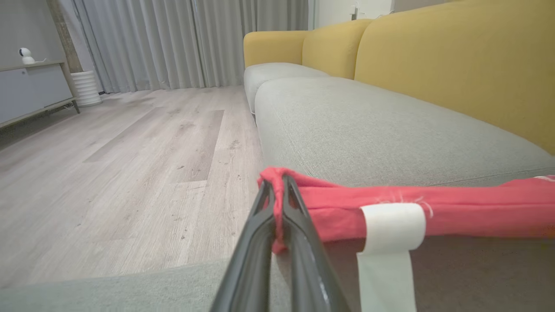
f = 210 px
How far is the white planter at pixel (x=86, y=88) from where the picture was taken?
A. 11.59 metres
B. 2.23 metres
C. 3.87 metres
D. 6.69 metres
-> B
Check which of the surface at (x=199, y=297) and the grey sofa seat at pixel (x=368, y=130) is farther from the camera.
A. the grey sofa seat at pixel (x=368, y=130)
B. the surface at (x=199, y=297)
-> A
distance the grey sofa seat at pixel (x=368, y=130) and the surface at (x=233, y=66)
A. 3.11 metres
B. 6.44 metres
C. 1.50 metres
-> A
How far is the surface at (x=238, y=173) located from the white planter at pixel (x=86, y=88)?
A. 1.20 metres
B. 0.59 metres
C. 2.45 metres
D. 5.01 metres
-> C
